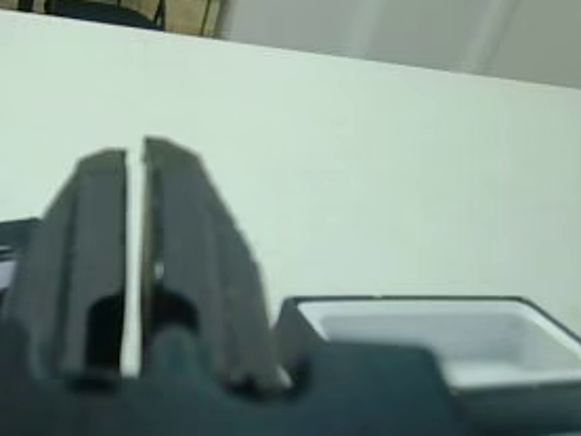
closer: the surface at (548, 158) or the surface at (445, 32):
surface at (548, 158)
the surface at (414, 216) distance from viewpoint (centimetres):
38.4
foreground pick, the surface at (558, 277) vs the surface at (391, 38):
surface at (558, 277)
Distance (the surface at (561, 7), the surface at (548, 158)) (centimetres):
240.1
